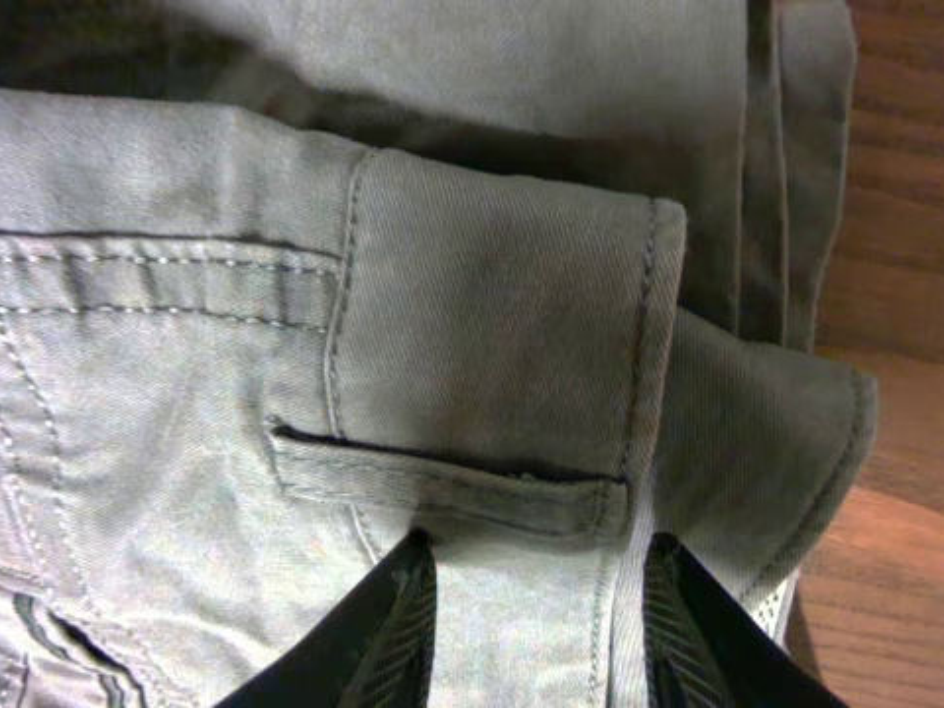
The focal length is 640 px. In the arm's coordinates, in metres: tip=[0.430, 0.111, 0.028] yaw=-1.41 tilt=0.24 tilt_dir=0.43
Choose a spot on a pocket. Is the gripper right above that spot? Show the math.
Pocket: pixel (325, 471)
Going straight down, the gripper lands at: (541, 570)
Offset right in the picture ≈ -0.030 m
Offset up in the picture ≈ 0.018 m
Picture right, in the arm's axes = (cos(yaw), sin(yaw)) = (cos(-1.41), sin(-1.41)) = (0.160, -0.987)
Picture up, in the arm's axes = (-sin(yaw), cos(yaw)) = (0.987, 0.160)
Move = offset right × picture right + offset up × picture up = -0.030 × (0.160, -0.987) + 0.018 × (0.987, 0.160) = (0.013, 0.032) m
Target = tip + move = (0.430, 0.111) + (0.013, 0.032) = (0.443, 0.143) m
Distance to move = √(0.013² + 0.032²) = 0.035 m
Lined up (within 0.02 m)? 0.035 ≥ 0.02, so no
